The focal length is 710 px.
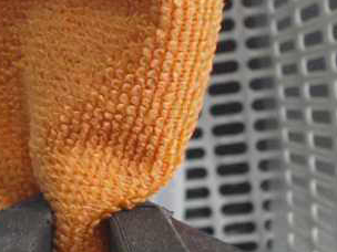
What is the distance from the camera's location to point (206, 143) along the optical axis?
0.495 m

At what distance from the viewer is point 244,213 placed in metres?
0.505

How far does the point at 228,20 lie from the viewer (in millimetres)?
496

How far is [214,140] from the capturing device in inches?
19.50
